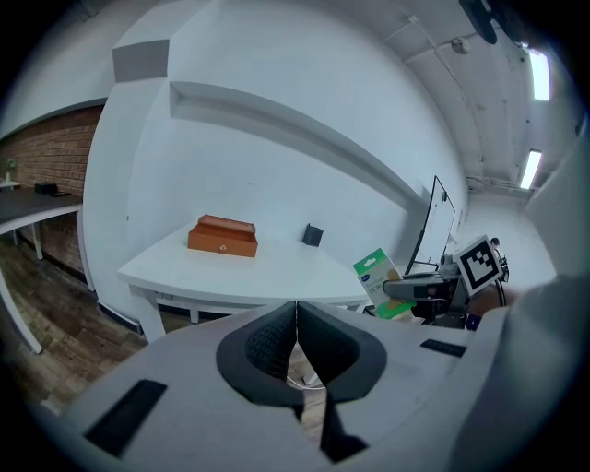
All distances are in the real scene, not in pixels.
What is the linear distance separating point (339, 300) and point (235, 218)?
90.8cm

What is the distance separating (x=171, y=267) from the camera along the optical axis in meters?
0.367

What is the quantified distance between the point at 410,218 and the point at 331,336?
2512 millimetres

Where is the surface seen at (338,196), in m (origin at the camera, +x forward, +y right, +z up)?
(1.279, 0.407, 0.374)

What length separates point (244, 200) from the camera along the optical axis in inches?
39.83

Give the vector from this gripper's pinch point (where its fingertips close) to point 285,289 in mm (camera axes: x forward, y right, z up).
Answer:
(374, -48, -143)

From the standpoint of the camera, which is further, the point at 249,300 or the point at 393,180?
the point at 393,180

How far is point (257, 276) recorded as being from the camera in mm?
515

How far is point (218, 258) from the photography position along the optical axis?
1.766 ft

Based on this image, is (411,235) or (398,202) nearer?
(398,202)

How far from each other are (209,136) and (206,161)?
0.627ft

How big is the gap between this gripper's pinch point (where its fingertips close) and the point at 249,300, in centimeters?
35.3

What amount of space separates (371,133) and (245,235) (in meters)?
1.445

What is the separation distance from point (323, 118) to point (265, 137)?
0.477 meters

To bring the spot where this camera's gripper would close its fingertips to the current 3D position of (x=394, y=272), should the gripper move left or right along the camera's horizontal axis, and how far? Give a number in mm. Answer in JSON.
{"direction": "right", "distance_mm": 162}

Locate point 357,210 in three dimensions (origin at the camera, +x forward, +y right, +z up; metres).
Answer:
(1.400, 0.647, 0.267)

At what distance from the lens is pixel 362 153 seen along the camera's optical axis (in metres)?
1.111

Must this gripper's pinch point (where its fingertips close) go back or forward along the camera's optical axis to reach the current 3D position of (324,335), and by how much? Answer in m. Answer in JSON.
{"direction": "back", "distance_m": 0.035}

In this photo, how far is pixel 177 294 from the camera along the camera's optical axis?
0.307 m

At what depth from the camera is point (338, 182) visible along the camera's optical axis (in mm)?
1238

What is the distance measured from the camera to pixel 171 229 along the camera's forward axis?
863 mm

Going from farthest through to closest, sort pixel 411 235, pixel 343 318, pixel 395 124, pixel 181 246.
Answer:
pixel 411 235
pixel 395 124
pixel 181 246
pixel 343 318

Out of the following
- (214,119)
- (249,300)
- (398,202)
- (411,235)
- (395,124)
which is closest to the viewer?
(249,300)

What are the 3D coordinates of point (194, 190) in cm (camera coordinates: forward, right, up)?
(86.4, -74.3, 33.3)

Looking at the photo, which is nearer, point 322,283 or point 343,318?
point 343,318

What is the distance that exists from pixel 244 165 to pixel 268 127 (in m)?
0.359

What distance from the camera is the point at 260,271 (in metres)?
0.557
